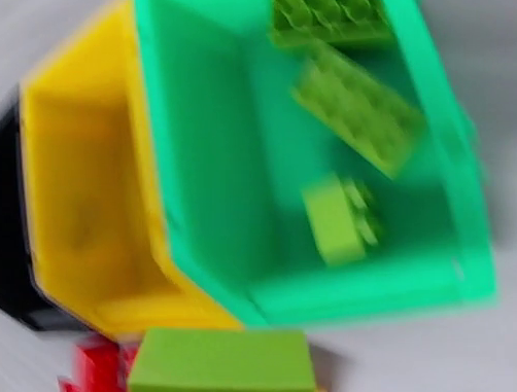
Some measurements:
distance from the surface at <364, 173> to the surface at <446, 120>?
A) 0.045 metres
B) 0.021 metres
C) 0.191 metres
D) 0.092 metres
D)
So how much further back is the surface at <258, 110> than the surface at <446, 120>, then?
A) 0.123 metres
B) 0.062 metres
A)
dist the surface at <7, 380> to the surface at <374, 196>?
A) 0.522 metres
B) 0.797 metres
A)
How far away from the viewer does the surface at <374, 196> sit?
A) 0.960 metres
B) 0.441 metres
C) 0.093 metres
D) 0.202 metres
D)
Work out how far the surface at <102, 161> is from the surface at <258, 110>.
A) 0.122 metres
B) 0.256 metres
A)
